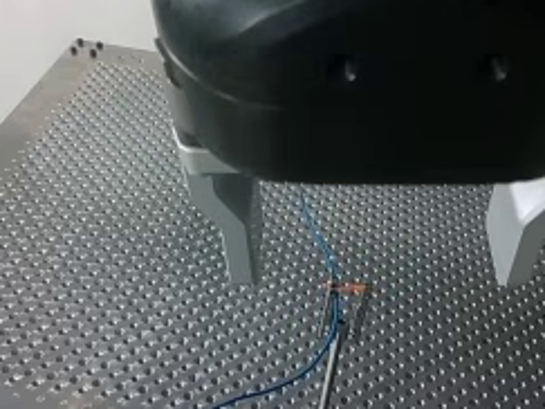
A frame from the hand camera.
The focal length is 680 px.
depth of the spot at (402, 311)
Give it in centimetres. roughly 70.5 centimetres
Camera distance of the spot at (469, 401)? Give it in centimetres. roughly 61.9 centimetres
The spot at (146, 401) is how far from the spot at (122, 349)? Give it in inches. roughly 2.5 inches
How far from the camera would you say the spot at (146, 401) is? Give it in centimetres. roughly 59.7 centimetres
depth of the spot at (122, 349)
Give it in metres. roughly 0.640 metres
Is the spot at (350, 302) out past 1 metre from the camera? no
